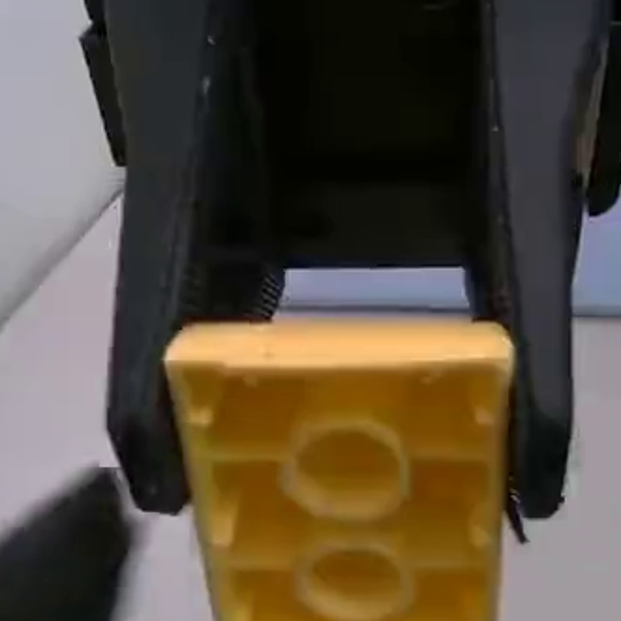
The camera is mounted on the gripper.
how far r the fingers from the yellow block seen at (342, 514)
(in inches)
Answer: 1.0 inches
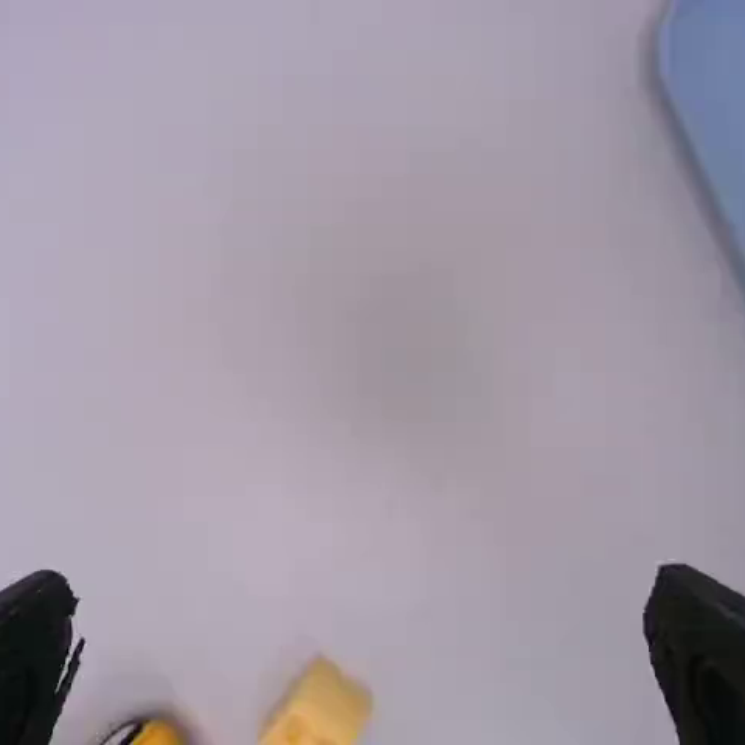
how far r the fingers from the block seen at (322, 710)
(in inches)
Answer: 8.5 inches
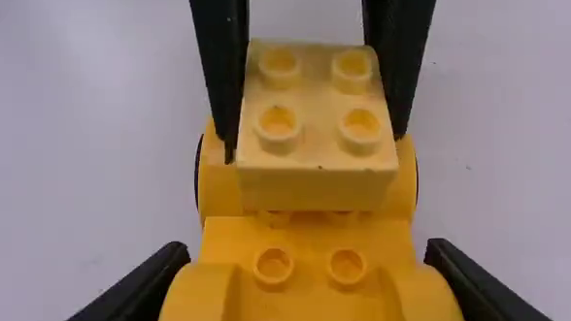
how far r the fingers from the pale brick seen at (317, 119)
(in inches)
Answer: 1.5 inches
